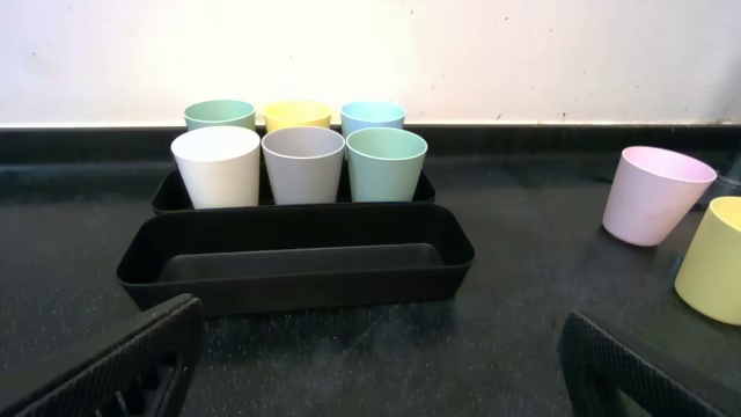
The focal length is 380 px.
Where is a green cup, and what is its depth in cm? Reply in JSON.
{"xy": [387, 143], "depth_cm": 40.6}
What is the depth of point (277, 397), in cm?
23.9
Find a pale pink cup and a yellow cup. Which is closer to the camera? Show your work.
Pale pink cup: pixel (662, 180), depth: about 35.0 cm
Yellow cup: pixel (709, 278), depth: about 31.1 cm
Comparison: 31.1 < 35.0
Closer: yellow cup
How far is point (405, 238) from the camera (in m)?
0.370
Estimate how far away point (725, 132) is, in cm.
60.4
